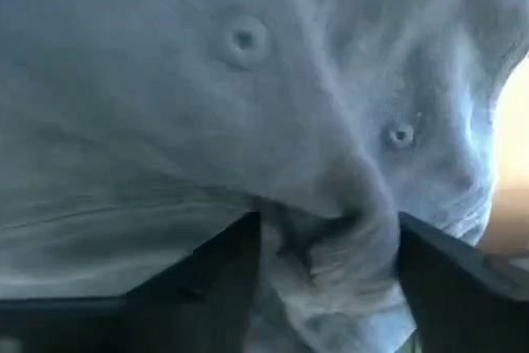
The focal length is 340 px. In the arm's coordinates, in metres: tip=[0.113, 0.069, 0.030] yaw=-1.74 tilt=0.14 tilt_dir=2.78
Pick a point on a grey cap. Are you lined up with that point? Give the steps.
Grey cap: at (271, 103)
Spot straight below the gripper: (331, 223)
Error right in the image ≈ -0.017 m
Error up in the image ≈ 0.041 m
Image right, in the arm's axes = (cos(yaw), sin(yaw)) = (cos(-1.74), sin(-1.74)) = (-0.168, -0.986)
Image up, in the arm's axes = (-sin(yaw), cos(yaw)) = (0.986, -0.168)
Move = error right * image right + error up * image up = -0.017 * (-0.168, -0.986) + 0.041 * (0.986, -0.168) = (0.043, 0.010) m
Goal = tip + move = (0.113, 0.069) + (0.043, 0.010) = (0.156, 0.079) m
Distance to move = sqrt(0.043^2 + 0.010^2) = 0.044 m
Lined up (within 0.02 m)? 0.044 >= 0.02, so no
